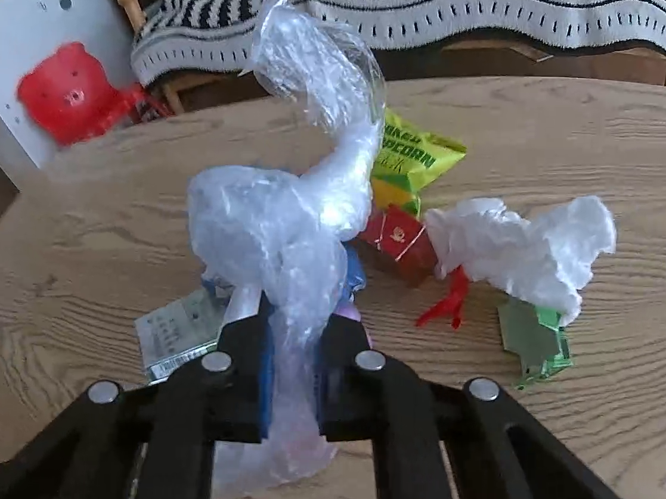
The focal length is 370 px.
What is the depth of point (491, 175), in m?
0.254
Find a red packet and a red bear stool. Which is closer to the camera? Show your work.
Red packet: at (397, 238), depth ≈ 17.8 cm
Red bear stool: at (70, 97), depth ≈ 108.6 cm
Comparison: 17.8 < 108.6
Closer to the camera: red packet
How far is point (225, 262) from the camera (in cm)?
10.6
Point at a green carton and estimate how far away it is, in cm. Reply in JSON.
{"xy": [535, 342], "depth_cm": 14.3}
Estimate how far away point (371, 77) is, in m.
0.137
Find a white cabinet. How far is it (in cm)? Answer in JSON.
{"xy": [16, 49], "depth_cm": 96.4}
